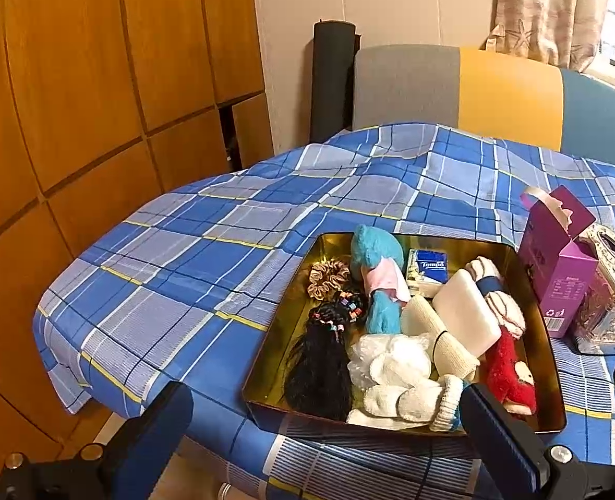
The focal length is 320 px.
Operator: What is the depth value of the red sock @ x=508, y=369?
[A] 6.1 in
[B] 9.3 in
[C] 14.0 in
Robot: B
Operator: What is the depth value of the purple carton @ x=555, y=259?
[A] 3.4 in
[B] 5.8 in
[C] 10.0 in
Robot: C
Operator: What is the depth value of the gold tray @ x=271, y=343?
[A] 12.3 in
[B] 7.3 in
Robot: A
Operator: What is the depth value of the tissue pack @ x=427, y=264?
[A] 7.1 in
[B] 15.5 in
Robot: B
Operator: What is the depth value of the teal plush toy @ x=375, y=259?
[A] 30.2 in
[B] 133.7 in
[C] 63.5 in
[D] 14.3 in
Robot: D
